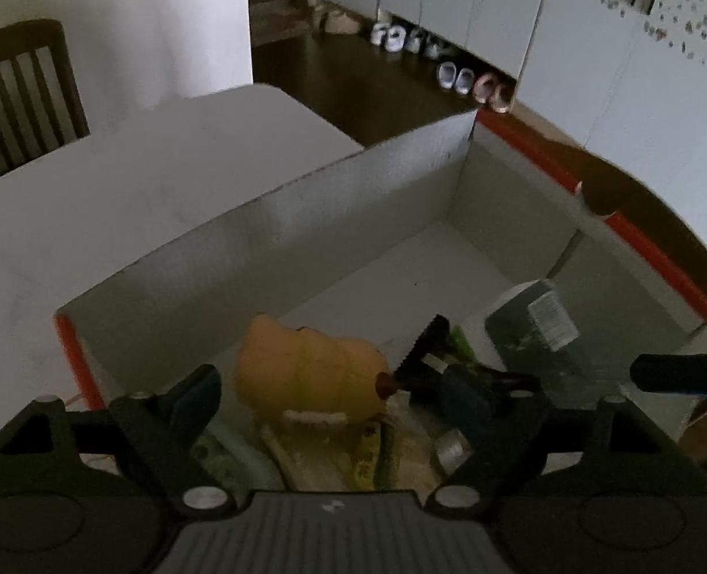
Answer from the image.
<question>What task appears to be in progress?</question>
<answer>Apparently picking items from, or placing them into, a box.</answer>
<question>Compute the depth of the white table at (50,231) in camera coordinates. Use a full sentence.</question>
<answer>The camera sees the white table at (50,231) at a depth of 31.0 cm.</answer>
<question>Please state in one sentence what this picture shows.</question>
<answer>The picture shows an open box holding a puffy orange-yellow object and several packaged items, viewed from just above a dark gripper in a dimly lit room.</answer>
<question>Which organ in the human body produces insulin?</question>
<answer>The pancreas.</answer>
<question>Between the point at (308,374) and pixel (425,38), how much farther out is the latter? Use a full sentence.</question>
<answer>With the point at (308,374) set to zero depth, pixel (425,38) sits at 185.5 cm.</answer>
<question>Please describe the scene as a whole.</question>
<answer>An open box with a pale interior and red along parts of its rim holds a puffy orange-yellow object, plastic packaging and other small items. It is next to a pale table, with a wooden chair to the left. In the dim background, several pairs of shoes are lined up on a dark floor beneath white cabinets.</answer>
